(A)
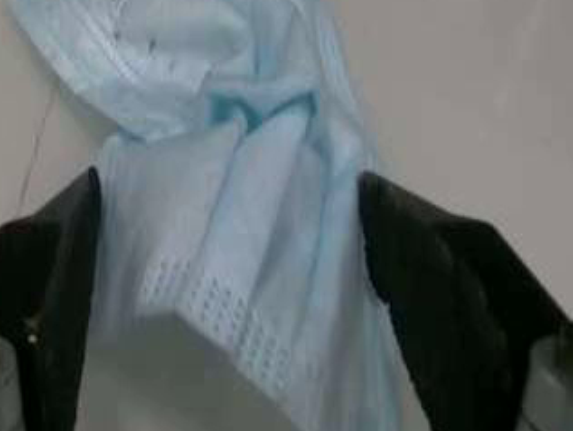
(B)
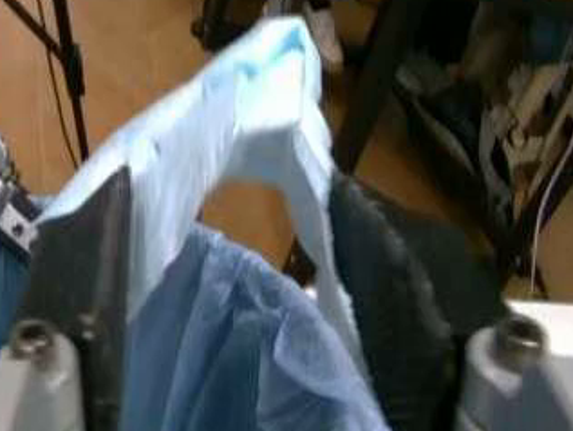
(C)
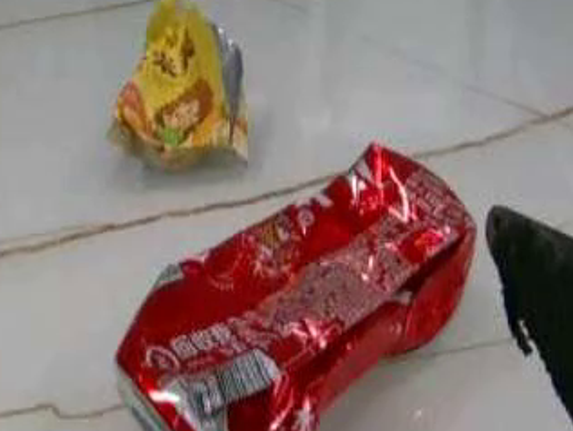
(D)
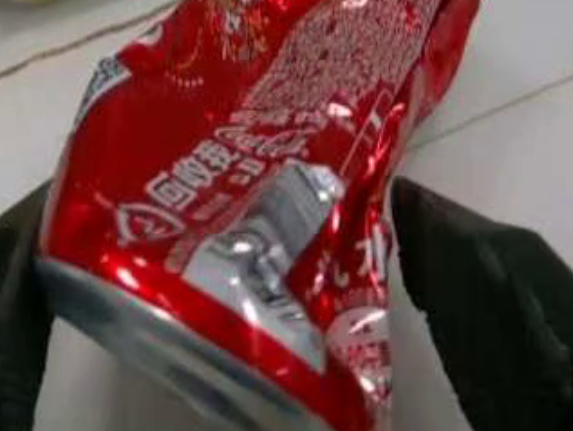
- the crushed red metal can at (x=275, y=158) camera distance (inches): 4.3
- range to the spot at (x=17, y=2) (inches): 9.1
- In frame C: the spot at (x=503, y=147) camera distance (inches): 12.0
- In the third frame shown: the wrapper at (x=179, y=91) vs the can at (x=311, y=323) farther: wrapper
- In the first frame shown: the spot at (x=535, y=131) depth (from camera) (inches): 7.1
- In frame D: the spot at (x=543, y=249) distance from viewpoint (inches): 4.4
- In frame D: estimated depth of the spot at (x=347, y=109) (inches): 4.7
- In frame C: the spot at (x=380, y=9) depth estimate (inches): 17.2
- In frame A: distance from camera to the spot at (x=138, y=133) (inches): 6.1
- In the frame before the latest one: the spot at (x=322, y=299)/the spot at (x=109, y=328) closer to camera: spot at (x=322, y=299)
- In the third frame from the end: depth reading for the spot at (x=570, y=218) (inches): 96.7
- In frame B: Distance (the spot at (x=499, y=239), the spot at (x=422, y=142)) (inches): 14.1
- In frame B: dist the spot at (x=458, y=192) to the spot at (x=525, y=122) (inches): 13.7
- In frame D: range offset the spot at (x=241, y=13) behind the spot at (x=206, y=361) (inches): 1.6
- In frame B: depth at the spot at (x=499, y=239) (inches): 74.5
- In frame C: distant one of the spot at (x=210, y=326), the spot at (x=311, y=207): spot at (x=311, y=207)
